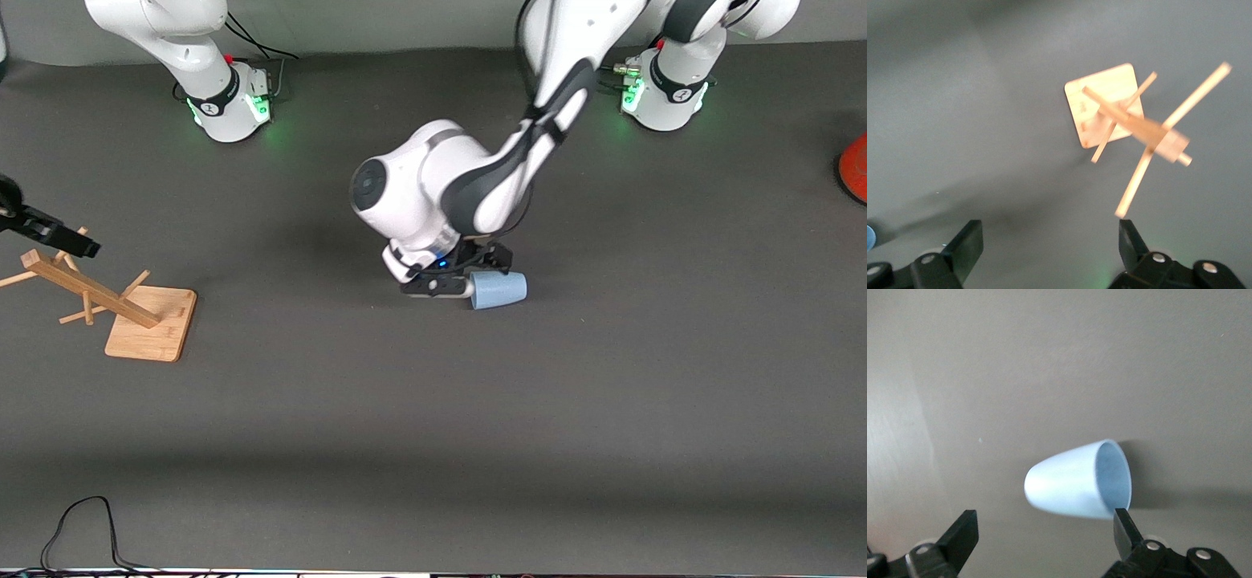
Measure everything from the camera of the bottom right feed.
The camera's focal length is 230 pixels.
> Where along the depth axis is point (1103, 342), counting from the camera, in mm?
252 millimeters
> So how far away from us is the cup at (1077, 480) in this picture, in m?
0.213 meters
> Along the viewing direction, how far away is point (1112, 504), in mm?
240 millimeters
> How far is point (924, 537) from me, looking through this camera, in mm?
532 millimeters
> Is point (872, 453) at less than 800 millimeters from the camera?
yes
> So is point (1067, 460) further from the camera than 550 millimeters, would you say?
no
